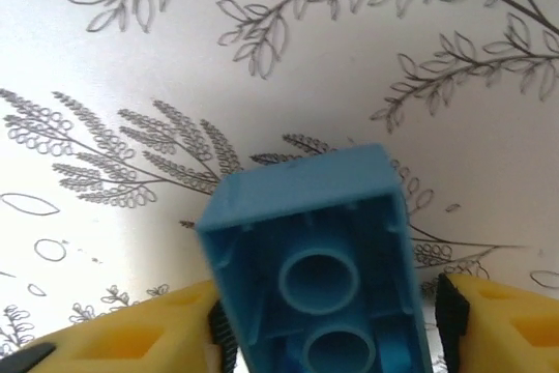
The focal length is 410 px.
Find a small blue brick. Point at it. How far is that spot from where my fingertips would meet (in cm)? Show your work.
Where the fingertips would meet: pixel (339, 294), depth ≈ 9.3 cm
Small blue brick: pixel (304, 238), depth ≈ 6.7 cm
Forward = object depth − fingertip depth = 6.7 − 9.3 = -2.6 cm
Right of the fingertips ≈ -0.6 cm
Down from the fingertips ≈ -1.9 cm
Straight-line distance = √(forward² + right² + down²) = √((-2.6)² + (-0.6)² + (-1.9)²) = 3.3 cm
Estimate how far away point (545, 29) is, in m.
0.076
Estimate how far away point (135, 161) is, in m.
0.081
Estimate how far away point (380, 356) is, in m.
0.082
